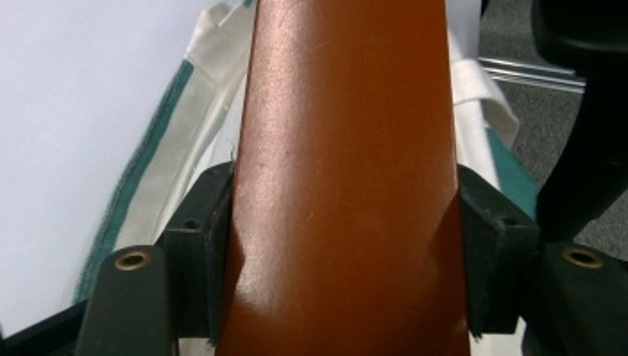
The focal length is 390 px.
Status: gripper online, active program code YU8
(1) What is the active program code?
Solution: The active program code is YU8.
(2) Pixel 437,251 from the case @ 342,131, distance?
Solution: ~1.3 inches.
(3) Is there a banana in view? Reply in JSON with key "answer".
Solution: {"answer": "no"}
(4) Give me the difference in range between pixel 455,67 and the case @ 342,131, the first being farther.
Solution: ~5.0 inches.
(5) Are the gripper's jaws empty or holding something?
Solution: Holding something
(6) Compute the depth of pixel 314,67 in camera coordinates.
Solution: ~3.7 inches.
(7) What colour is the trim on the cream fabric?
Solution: Teal green
